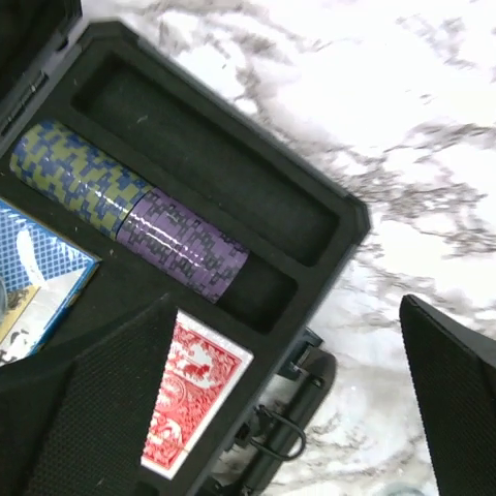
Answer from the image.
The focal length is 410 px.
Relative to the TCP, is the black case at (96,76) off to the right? no
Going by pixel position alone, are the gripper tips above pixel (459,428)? yes
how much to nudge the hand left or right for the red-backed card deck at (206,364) left 2.1 inches
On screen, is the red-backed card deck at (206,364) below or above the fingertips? below
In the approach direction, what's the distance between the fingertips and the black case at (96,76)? about 6.0 inches
